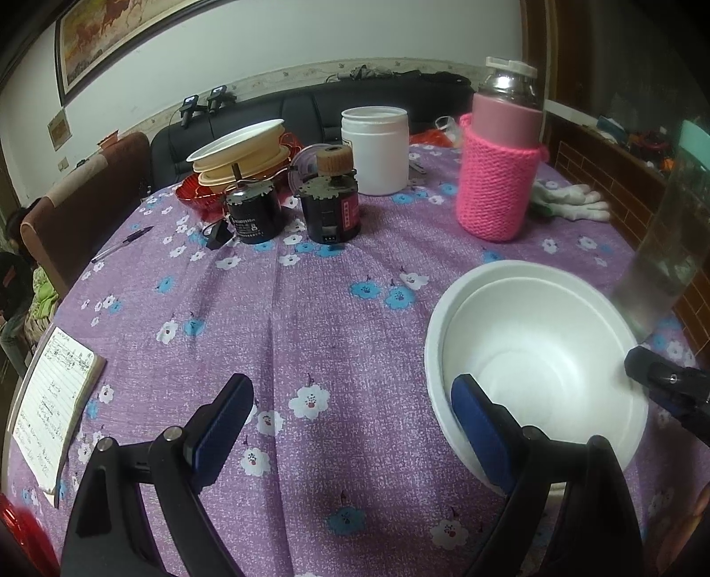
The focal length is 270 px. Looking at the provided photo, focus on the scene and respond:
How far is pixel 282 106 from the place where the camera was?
1.019 metres

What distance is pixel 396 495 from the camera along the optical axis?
4.70 inches

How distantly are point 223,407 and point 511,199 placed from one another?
0.885 feet

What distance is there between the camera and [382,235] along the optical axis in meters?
0.272

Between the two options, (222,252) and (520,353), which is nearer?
(520,353)

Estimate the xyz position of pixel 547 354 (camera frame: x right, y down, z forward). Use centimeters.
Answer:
(14.2, 3.9, 15.8)

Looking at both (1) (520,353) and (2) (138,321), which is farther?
(2) (138,321)

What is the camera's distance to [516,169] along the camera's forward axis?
189mm

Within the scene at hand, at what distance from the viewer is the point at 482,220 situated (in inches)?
9.58

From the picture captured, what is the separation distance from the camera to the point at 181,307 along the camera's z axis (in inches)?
8.92

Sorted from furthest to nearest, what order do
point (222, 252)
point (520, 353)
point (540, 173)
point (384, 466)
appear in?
point (540, 173)
point (222, 252)
point (520, 353)
point (384, 466)

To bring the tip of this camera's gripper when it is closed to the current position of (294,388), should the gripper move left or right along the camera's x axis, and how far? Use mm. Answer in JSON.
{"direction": "left", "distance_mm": 37}

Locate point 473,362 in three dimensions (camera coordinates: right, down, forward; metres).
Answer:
(0.078, 0.040, 0.160)

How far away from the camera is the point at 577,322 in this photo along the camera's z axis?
14.4 cm

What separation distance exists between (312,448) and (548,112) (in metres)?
1.383

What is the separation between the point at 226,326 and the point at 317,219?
0.427 feet

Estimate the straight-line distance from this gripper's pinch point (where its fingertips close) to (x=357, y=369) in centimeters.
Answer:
4.6

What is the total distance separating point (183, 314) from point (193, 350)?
0.153 ft

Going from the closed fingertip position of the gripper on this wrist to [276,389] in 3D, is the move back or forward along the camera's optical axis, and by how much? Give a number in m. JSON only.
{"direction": "forward", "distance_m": 0.039}

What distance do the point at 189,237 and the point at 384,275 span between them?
27.2 centimetres

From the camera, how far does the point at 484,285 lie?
156 mm

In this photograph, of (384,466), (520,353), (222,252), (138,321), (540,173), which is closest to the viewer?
(384,466)

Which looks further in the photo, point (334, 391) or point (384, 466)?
point (334, 391)

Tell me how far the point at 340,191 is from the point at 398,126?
12.5 cm

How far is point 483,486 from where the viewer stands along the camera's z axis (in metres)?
0.115

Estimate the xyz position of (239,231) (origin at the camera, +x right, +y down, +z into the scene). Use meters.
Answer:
(-0.126, -0.077, 0.282)

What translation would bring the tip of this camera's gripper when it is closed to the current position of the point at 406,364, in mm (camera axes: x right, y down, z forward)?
(36, 7, 43)
